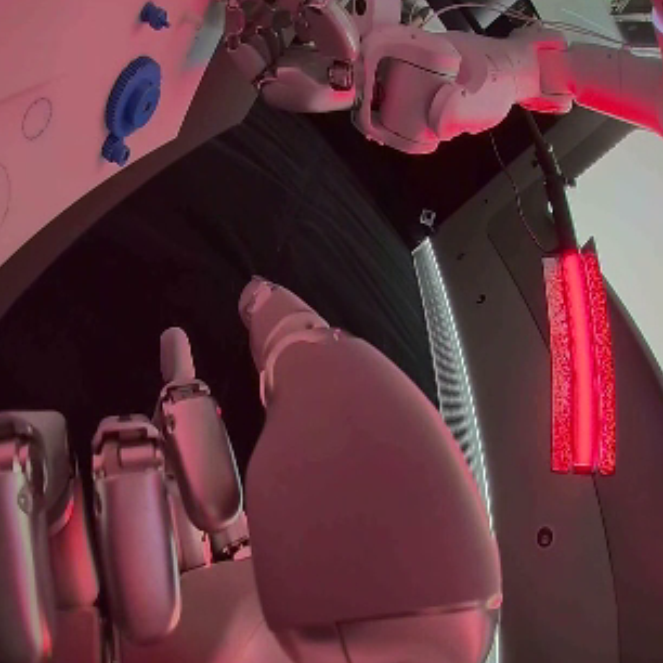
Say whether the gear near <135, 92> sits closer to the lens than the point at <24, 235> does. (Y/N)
N
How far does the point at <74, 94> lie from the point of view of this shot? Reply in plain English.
The point at <74, 94> has a depth from the camera of 12.2 cm.
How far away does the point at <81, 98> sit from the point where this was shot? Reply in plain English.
The camera sees the point at <81, 98> at a depth of 13.0 cm.
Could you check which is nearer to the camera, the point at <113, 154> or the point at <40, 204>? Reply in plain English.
Of the point at <113, 154> and the point at <40, 204>, the camera is closer to the point at <40, 204>.
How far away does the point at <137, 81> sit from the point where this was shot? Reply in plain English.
The point at <137, 81> is at a depth of 16.4 cm.
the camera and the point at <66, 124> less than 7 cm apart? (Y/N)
N
